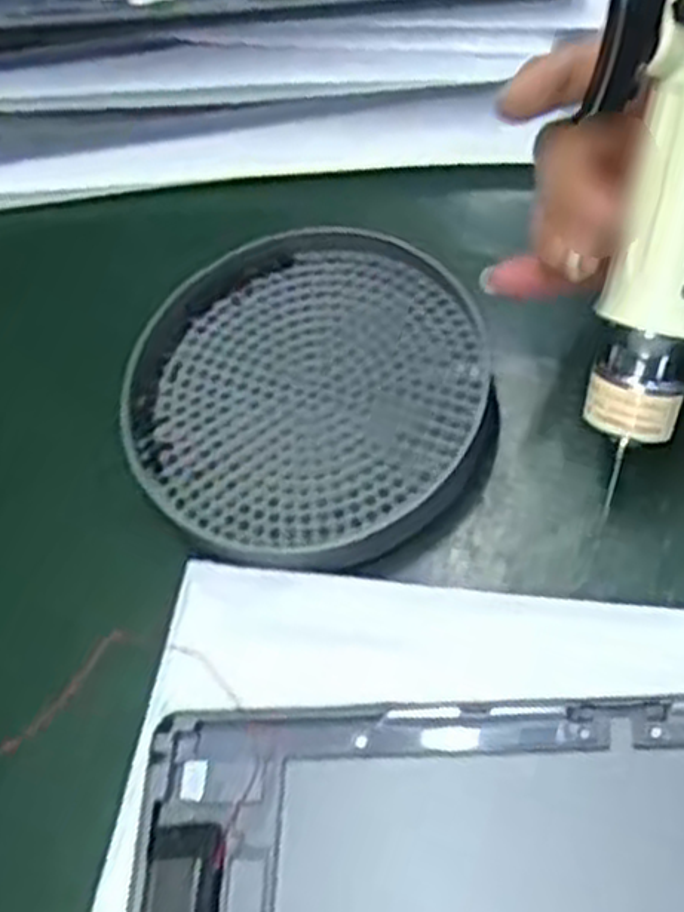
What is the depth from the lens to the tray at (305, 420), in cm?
36.9
